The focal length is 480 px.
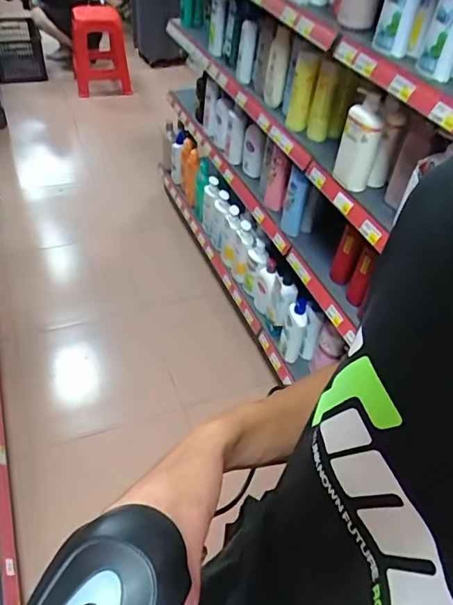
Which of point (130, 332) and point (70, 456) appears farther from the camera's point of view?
point (130, 332)

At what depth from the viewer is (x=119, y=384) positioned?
1.867 meters

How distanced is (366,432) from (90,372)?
1.680m

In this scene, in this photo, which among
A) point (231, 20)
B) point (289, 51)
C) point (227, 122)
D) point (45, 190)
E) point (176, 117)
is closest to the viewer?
point (289, 51)

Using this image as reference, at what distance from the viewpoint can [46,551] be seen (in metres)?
1.355

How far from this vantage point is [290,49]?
128.6 cm

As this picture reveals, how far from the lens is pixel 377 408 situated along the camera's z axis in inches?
10.62

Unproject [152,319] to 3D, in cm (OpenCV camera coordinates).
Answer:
(-31.4, 7.2, 203.2)

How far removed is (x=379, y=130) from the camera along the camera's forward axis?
3.414 feet

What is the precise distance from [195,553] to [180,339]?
178.5 cm

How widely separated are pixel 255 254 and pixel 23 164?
1.580 meters

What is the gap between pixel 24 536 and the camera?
4.398 ft

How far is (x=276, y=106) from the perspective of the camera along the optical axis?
1.368 metres

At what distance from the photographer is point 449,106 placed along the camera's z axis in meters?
0.820

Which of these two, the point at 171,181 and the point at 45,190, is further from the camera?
the point at 45,190

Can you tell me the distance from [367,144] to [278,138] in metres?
0.332

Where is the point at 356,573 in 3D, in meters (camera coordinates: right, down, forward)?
(0.075, 0.155, 0.276)

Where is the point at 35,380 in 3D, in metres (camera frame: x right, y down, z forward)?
(-0.680, 0.275, 1.704)

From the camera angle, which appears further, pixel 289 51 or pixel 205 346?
pixel 205 346

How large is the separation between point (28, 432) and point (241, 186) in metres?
1.085

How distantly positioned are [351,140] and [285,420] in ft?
2.646

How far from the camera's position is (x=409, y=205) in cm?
34.1

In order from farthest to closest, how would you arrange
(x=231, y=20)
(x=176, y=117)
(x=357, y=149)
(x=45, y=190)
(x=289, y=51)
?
1. (x=45, y=190)
2. (x=176, y=117)
3. (x=231, y=20)
4. (x=289, y=51)
5. (x=357, y=149)
